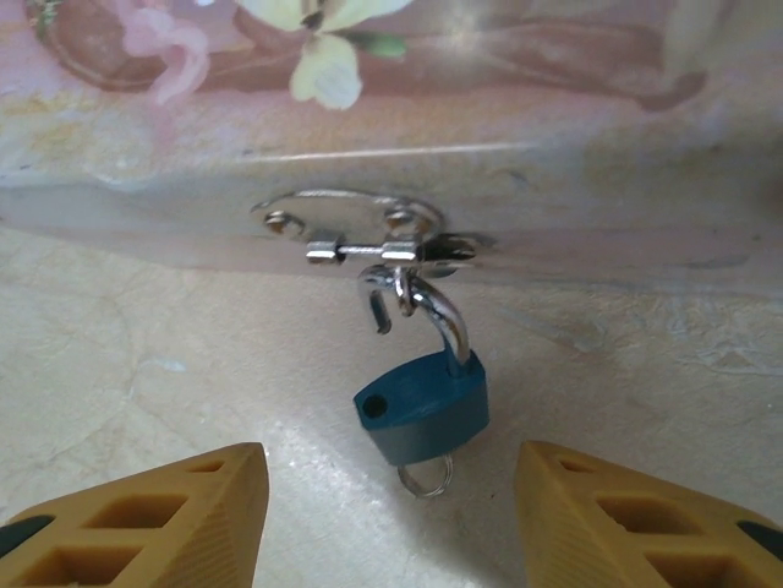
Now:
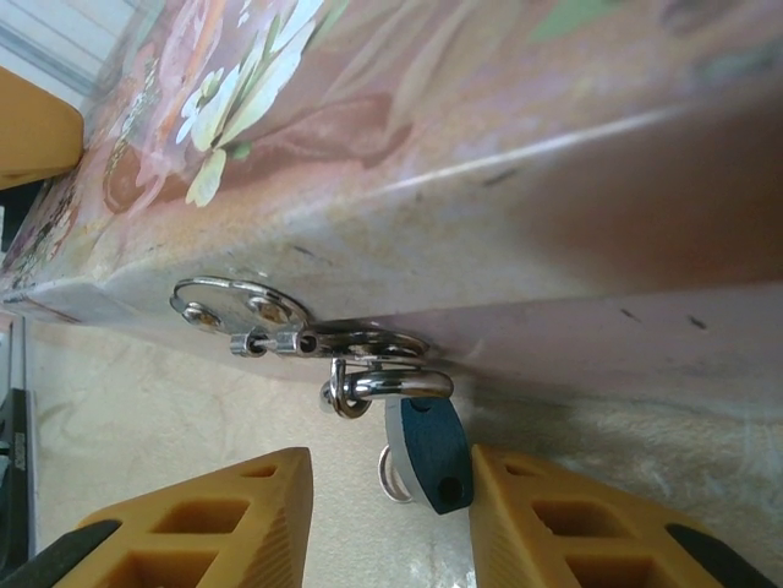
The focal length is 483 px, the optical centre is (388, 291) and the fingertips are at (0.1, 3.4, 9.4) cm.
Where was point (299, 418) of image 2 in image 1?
[229, 310]
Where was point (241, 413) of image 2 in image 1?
[149, 312]
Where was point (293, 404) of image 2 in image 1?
[218, 297]
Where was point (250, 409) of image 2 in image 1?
[160, 307]
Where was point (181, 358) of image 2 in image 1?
[36, 258]
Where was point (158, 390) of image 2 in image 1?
[9, 299]
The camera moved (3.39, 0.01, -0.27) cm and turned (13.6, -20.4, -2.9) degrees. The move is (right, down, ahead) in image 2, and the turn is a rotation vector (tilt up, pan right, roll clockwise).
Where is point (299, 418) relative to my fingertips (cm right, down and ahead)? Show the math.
Match in image 1: (229, 310)
Lens distortion: small
With the camera's turn undone = (229, 310) rotated by (-13.6, 20.4, 2.9) degrees = (401, 421)
Disparity in x = 401 - 299 = 102 px
Pixels from centre = 401 - 388 = 13 px
Depth = (focal length * move right - pixels from centre * move ahead) / disparity = (483 * 3.39 - 13 * (-0.27)) / 102 = (1637.37 - (-3.51)) / 102 = 1640.88 / 102 = 16.1 cm
Right of the camera = (x - centre x) * depth / focal length = (299 - 388) * 16.1 / 483 = -3.0 cm
Down from the camera = (y - centre y) * depth / focal length = (418 - 291) * 16.1 / 483 = 4.2 cm
Offset = (right, down, depth) - fingertips = (-3.0, 4.2, 16.1) - (0.1, 3.4, 9.4) = (-3.1, 0.8, 6.7) cm
Would closing now pinch that exact spot? no
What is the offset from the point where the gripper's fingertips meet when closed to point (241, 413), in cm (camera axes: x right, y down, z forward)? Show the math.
Match in image 1: (149, 312)
Lens distortion: small
With the camera's turn undone = (149, 312) rotated by (-13.6, 20.4, 2.9) degrees = (330, 416)
Disparity in x = 330 - 241 = 89 px
Pixels from centre = 330 - 388 = -58 px
Depth = (focal length * move right - pixels from centre * move ahead) / disparity = (483 * 3.39 - (-58) * (-0.27)) / 89 = (1637.37 - 15.66) / 89 = 1621.71 / 89 = 18.2 cm
Right of the camera = (x - centre x) * depth / focal length = (241 - 388) * 18.2 / 483 = -5.5 cm
Down from the camera = (y - centre y) * depth / focal length = (413 - 291) * 18.2 / 483 = 4.6 cm
Offset = (right, down, depth) - fingertips = (-5.5, 4.6, 18.2) - (0.1, 3.4, 9.4) = (-5.6, 1.2, 8.8) cm
Would closing now pinch that exact spot? no
